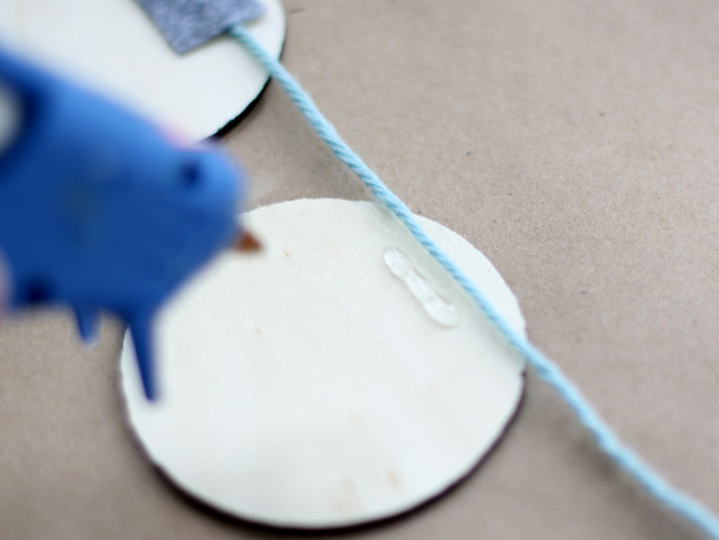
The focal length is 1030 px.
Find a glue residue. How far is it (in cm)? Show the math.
Location: (422, 289)
Opposite edges: (385, 249), (455, 326)
Size in pixels = √((455 − 385)² + (326 − 249)²) = 104 px
Actual size ≈ 2.0 cm
Distance from the camera = focal length × actual size / size in pixels = 1030 × 2.0 / 104 = 19.8 cm
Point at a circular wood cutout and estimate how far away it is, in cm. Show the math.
Location: (327, 370)
Opposite edges: (131, 423), (520, 320)
Size in pixels = √((520 − 131)² + (423 − 320)²) = 402 px
Actual size ≈ 7.2 cm
Distance from the camera = focal length × actual size / size in pixels = 1030 × 7.2 / 402 = 18.4 cm
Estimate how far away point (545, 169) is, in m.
0.221
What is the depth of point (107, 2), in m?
0.247
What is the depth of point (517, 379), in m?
0.184
